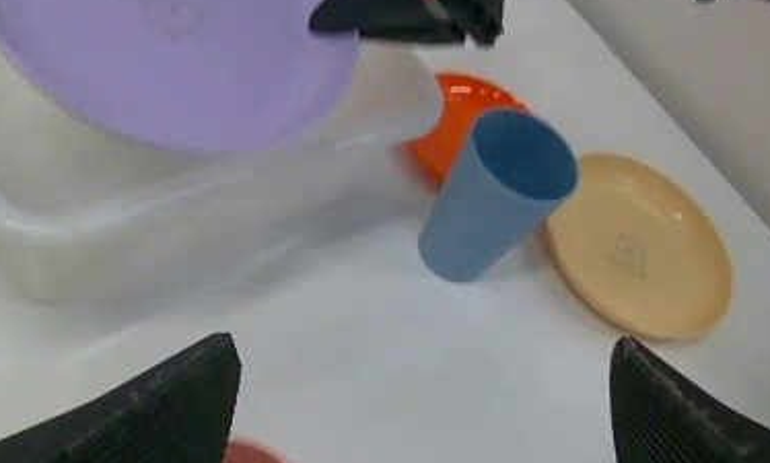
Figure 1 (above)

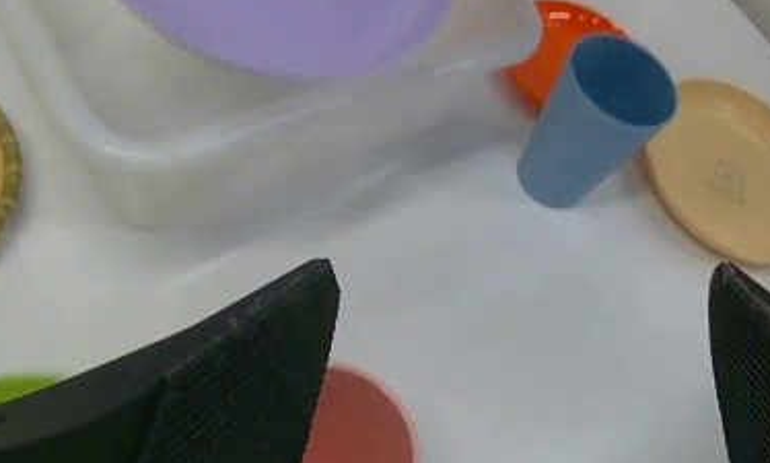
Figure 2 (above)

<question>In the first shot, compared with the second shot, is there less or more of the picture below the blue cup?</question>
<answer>Less.</answer>
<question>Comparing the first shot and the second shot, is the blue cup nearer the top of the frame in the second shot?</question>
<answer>Yes.</answer>
